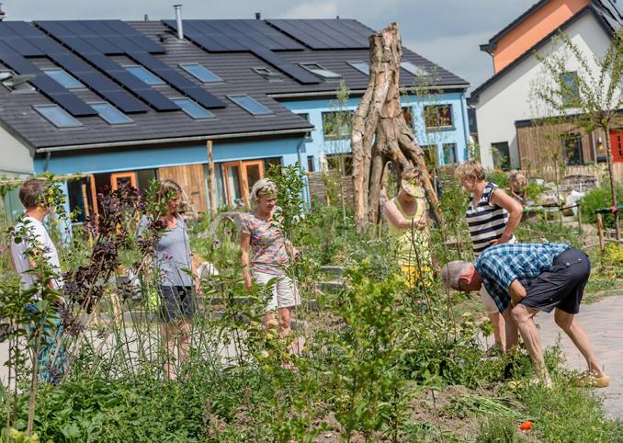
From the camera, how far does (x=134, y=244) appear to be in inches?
243

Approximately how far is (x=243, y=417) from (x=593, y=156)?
120 feet

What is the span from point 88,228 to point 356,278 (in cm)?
214

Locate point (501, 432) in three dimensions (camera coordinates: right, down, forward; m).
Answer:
(0.96, 1.07, 5.18)

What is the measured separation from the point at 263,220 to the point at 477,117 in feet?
119

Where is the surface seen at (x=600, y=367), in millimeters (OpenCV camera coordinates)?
(1995, 1006, 7059)

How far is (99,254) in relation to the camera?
551 centimetres

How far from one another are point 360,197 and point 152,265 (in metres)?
7.60

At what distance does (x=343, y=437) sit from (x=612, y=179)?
38.3 ft

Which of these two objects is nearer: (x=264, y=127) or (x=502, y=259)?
(x=502, y=259)

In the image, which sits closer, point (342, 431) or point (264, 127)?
point (342, 431)

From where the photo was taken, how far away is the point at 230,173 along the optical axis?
2981cm

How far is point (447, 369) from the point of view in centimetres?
620

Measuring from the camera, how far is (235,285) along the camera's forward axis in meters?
5.93

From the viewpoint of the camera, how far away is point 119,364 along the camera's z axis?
5777 mm

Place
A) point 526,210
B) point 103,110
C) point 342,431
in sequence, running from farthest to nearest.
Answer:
point 103,110, point 526,210, point 342,431

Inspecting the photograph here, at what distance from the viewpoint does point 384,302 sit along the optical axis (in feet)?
13.1

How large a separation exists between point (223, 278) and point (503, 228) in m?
2.82

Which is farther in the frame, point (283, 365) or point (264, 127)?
point (264, 127)

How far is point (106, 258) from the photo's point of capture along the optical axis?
18.1 ft

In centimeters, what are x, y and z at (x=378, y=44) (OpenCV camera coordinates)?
(96, -254, 1470)

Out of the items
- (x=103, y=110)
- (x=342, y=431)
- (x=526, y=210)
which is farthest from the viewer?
(x=103, y=110)

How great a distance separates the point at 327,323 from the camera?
9.09 metres
